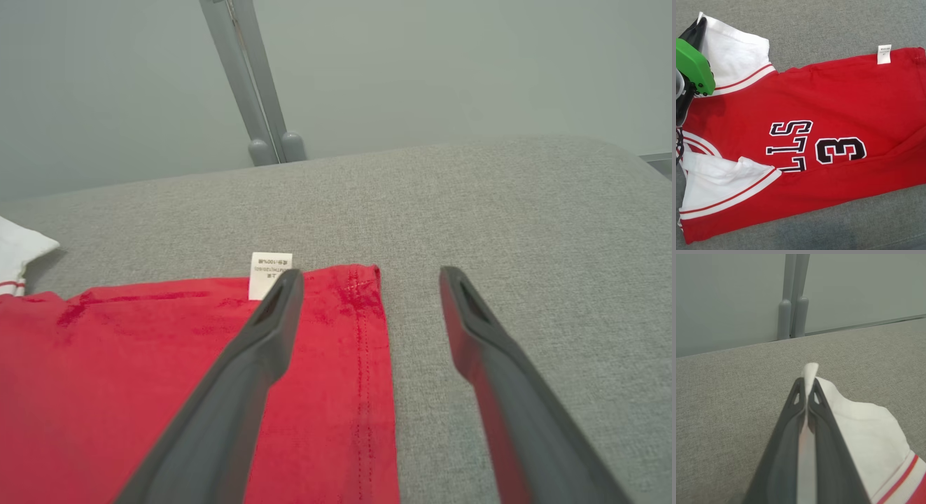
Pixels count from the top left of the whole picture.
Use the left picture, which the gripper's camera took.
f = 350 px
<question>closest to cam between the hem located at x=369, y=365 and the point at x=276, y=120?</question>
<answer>the hem located at x=369, y=365</answer>
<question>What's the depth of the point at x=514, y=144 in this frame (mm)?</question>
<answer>around 335 mm</answer>
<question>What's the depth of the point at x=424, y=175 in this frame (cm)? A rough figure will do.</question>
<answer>around 31 cm</answer>
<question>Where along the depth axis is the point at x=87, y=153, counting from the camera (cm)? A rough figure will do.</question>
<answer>around 64 cm</answer>
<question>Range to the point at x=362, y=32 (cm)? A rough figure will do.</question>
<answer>around 53 cm</answer>
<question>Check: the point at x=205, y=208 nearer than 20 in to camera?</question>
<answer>yes</answer>
